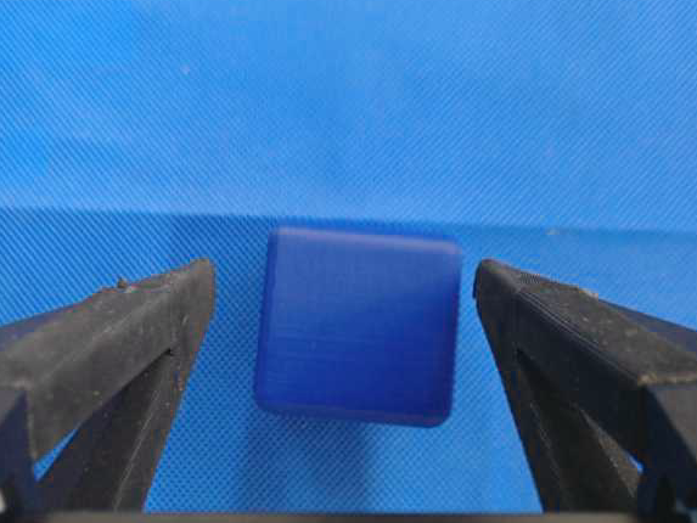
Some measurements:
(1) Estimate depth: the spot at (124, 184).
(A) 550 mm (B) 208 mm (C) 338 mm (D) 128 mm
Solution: B
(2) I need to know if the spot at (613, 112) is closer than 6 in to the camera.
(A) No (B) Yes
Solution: A
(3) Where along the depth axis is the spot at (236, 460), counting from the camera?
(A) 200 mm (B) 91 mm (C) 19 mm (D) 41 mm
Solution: A
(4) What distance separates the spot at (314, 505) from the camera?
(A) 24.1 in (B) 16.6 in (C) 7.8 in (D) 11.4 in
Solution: C
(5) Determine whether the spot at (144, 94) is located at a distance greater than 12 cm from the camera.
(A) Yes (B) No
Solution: A
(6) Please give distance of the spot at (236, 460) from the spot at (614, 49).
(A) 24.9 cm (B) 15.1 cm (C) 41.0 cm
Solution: B
